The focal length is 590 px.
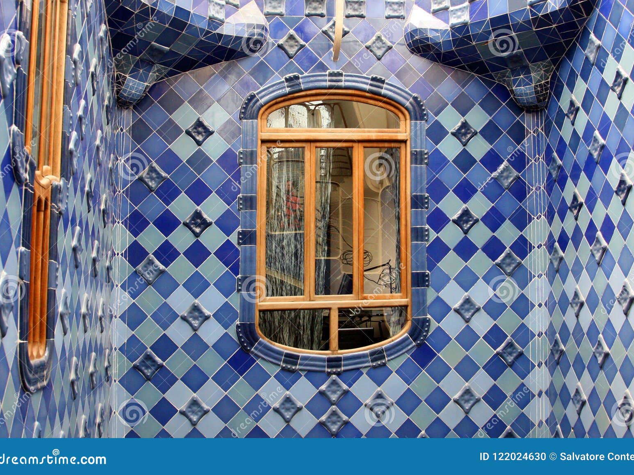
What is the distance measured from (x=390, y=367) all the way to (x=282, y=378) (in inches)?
30.3

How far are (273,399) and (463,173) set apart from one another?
2.11 meters

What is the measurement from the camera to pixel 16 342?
2.18 meters

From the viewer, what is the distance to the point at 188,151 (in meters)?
4.17

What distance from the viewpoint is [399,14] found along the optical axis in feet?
14.2

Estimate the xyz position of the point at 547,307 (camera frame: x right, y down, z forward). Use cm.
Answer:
(166, 50, 424)

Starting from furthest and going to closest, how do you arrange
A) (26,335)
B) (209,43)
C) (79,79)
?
1. (209,43)
2. (79,79)
3. (26,335)

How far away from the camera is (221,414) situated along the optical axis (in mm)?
4056

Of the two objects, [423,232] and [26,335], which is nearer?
[26,335]

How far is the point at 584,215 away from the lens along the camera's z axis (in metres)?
3.69

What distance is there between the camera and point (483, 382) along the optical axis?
420 cm

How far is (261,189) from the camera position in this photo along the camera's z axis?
4.21 m

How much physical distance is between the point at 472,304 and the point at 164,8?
292 cm

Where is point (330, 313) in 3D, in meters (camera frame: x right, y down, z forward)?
(0.10, 0.55, 4.23)

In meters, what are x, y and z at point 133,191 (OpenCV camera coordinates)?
(-1.29, -0.32, 4.13)

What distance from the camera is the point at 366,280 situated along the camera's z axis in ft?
14.0

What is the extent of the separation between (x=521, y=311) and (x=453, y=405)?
2.75 feet

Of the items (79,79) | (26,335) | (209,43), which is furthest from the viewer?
(209,43)

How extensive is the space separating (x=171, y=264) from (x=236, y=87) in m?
1.35

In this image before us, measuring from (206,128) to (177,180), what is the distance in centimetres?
43

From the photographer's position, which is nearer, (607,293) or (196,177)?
(607,293)

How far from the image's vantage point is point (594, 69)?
3.56 meters
